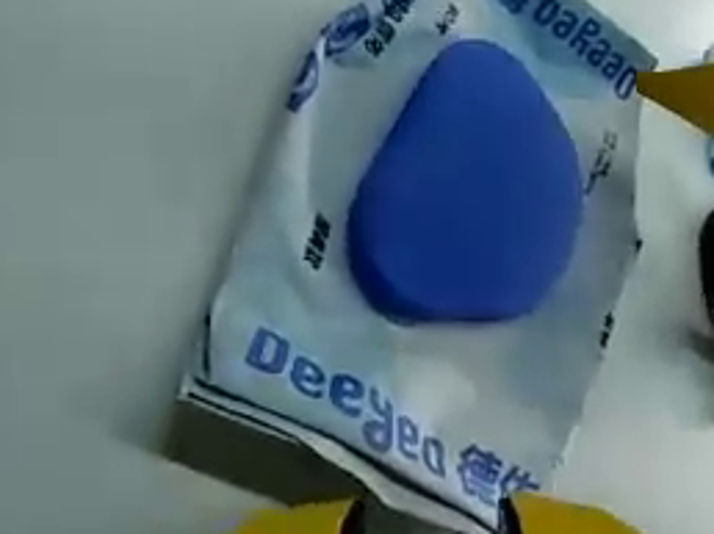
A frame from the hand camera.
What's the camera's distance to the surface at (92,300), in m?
The surface at (92,300) sits about 0.13 m away.

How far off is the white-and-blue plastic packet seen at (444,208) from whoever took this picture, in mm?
Approximately 169 mm.

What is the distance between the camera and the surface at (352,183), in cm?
The depth is 16 cm.

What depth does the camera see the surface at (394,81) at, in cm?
Approximately 18 cm.

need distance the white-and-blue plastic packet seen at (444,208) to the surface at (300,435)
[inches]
roughly 3 in

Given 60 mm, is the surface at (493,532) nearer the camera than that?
no

